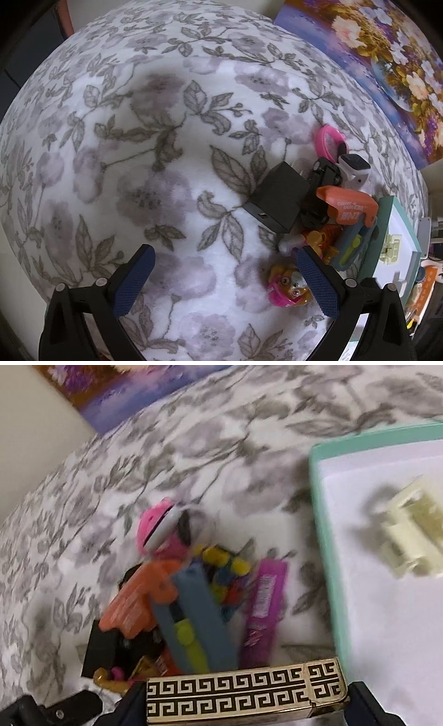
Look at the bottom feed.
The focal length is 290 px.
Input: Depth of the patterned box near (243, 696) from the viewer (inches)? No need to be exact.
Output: 4 in.
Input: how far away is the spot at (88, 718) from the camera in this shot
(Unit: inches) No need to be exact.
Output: 5 in.
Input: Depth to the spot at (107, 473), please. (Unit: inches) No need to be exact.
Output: 15 in.
